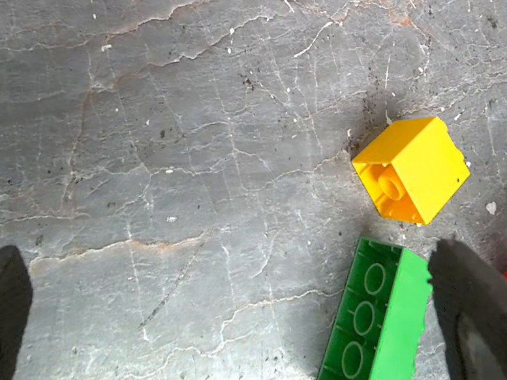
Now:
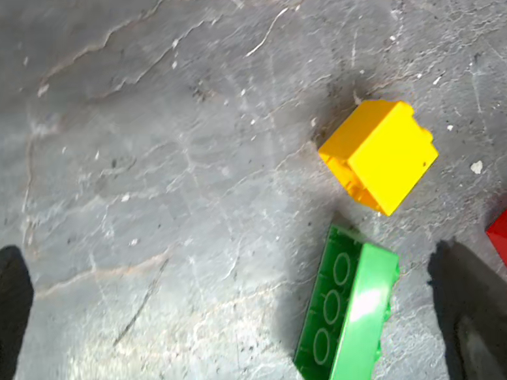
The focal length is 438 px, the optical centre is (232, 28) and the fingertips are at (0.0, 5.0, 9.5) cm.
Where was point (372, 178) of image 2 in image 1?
[412, 183]
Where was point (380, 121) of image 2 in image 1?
[419, 131]
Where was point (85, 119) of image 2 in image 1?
[141, 83]
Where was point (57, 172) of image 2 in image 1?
[108, 130]
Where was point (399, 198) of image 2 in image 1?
[434, 211]
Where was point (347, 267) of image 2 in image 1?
[382, 276]
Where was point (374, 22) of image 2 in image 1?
[405, 51]
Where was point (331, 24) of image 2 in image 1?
[369, 45]
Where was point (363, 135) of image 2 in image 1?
[403, 141]
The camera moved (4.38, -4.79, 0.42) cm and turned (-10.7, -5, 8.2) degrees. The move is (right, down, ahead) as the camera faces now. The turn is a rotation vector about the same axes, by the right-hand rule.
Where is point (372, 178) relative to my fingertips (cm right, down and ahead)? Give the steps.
Match in image 1: (412, 183)
Lens distortion: small
With the camera's turn undone = (412, 183) rotated by (10.7, 5, -8.2) degrees = (464, 71)
Shift in y = 71 - 178 = -107 px
Pixels from centre = 71 - 28 = 43 px
Depth = (focal length × move down - pixels from centre × move ahead) / shift = (438 × (-4.79) - 43 × 0.42) / (-107) = (-2098.02 - 18.06) / (-107) = -2116.08 / (-107) = 19.8 cm
Right of the camera ≈ 6.4 cm
Down from the camera ≈ 6.4 cm
From the fingertips = (right, down, depth) - fingertips = (6.4, 6.4, 19.8) - (0.0, 5.0, 9.5) = (6.4, 1.4, 10.3) cm
Between the fingers? no
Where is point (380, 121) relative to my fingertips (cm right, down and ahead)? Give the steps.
Match in image 1: (419, 131)
Lens distortion: small
With the camera's turn undone = (419, 131) rotated by (10.7, 5, -8.2) degrees = (469, 19)
Shift in y = 19 - 121 = -102 px
Pixels from centre = 19 - 28 = -9 px
Depth = (focal length × move down - pixels from centre × move ahead) / shift = (438 × (-4.79) - (-9) × 0.42) / (-102) = (-2098.02 - (-3.78)) / (-102) = -2094.24 / (-102) = 20.5 cm
Right of the camera ≈ 7.0 cm
Down from the camera ≈ 4.1 cm
From the fingertips = (right, down, depth) - fingertips = (7.0, 4.1, 20.5) - (0.0, 5.0, 9.5) = (7.0, -0.9, 11.0) cm
Between the fingers? no
